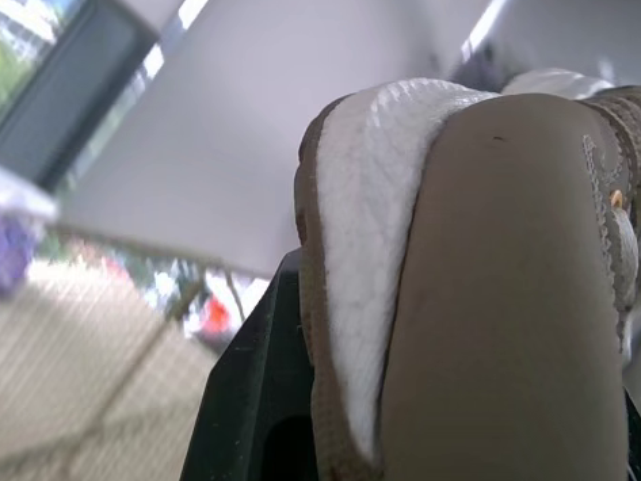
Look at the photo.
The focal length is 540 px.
Looking at this photo, is the spot at (7, 241) farther from the camera than the spot at (269, 344)?
=> yes
how far between the spot at (408, 167) and the spot at (305, 289)
(Unit: inches)
=> 0.8 inches
Find the depth of the spot at (419, 128). (Unit: inches)
=> 2.9 inches
Camera distance of the spot at (408, 167)? (Unit: inches)
=> 2.7 inches
What depth does the camera see the spot at (221, 378) at? (Unit: inches)
=> 2.7 inches
